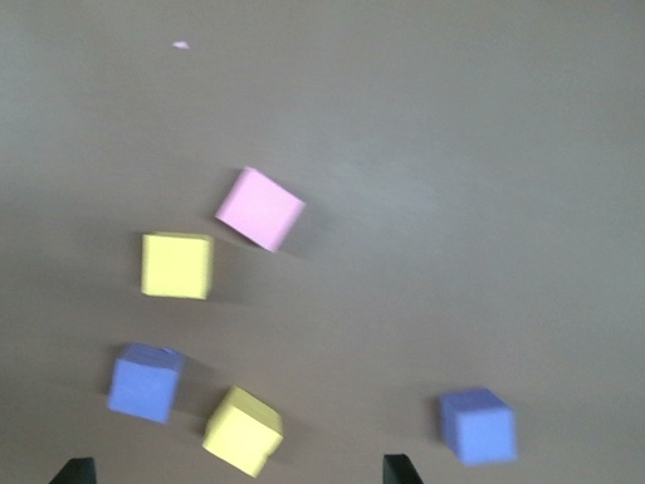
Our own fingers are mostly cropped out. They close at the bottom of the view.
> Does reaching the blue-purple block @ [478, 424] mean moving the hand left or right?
right
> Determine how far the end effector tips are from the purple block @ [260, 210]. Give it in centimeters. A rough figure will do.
34 centimetres
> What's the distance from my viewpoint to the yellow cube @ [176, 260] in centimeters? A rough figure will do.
49 centimetres
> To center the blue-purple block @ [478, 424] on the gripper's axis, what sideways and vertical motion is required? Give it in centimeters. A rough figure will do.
23 centimetres to the right, then 13 centimetres down
